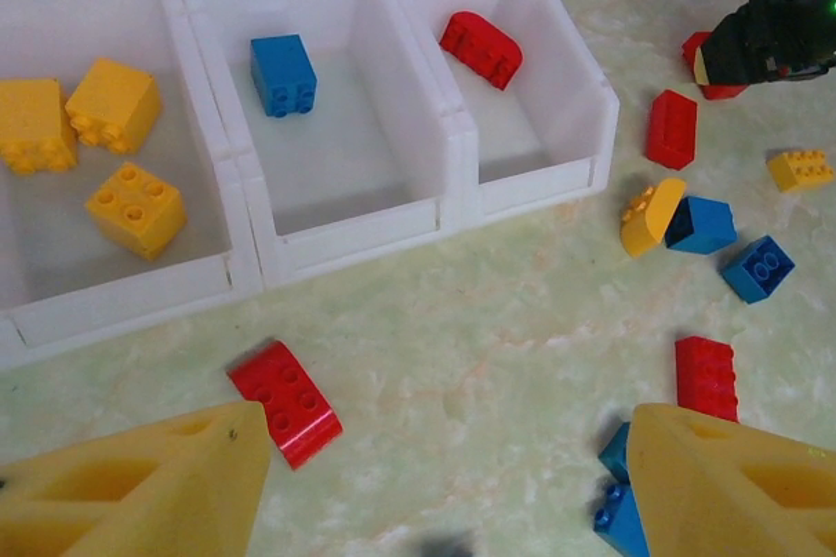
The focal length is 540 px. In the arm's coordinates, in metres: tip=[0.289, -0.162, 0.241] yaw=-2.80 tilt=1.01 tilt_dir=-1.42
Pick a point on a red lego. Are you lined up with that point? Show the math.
Red lego: pixel (301, 419)
Spot straight below the gripper: (322, 464)
Error right in the image ≈ -0.014 m
Error up in the image ≈ 0.020 m
Image right, in the arm's axes = (cos(yaw), sin(yaw)) = (cos(-2.80), sin(-2.80)) = (-0.942, -0.335)
Image up, in the arm's axes = (-sin(yaw), cos(yaw)) = (0.335, -0.942)
Move = error right × image right + error up × image up = -0.014 × (-0.942, -0.335) + 0.020 × (0.335, -0.942) = (0.020, -0.014) m
New position = tip + move = (0.289, -0.162) + (0.020, -0.014) = (0.309, -0.176) m
Length of the move = √(0.020² + (-0.014)²) = 0.024 m
Lined up (within 0.02 m)? 0.024 ≥ 0.02, so no
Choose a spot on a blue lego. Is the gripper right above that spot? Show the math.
Blue lego: pixel (283, 75)
Spot straight below the gripper: (322, 464)
Error right in the image ≈ -0.054 m
Error up in the image ≈ 0.220 m
Image right, in the arm's axes = (cos(yaw), sin(yaw)) = (cos(-2.80), sin(-2.80)) = (-0.942, -0.335)
Image up, in the arm's axes = (-sin(yaw), cos(yaw)) = (0.335, -0.942)
Move = error right × image right + error up × image up = -0.054 × (-0.942, -0.335) + 0.220 × (0.335, -0.942) = (0.125, -0.189) m
New position = tip + move = (0.289, -0.162) + (0.125, -0.189) = (0.414, -0.351) m
Length of the move = √(0.125² + (-0.189)²) = 0.227 m
Lined up (within 0.02 m)? 0.227 ≥ 0.02, so no
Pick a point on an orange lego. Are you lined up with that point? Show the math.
Orange lego: pixel (37, 142)
Spot straight below the gripper: (322, 464)
Error right in the image ≈ -0.169 m
Error up in the image ≈ 0.147 m
Image right, in the arm's axes = (cos(yaw), sin(yaw)) = (cos(-2.80), sin(-2.80)) = (-0.942, -0.335)
Image up, in the arm's axes = (-sin(yaw), cos(yaw)) = (0.335, -0.942)
Move = error right × image right + error up × image up = -0.169 × (-0.942, -0.335) + 0.147 × (0.335, -0.942) = (0.208, -0.082) m
New position = tip + move = (0.289, -0.162) + (0.208, -0.082) = (0.497, -0.244) m
Length of the move = √(0.208² + (-0.082)²) = 0.224 m
Lined up (within 0.02 m)? 0.224 ≥ 0.02, so no
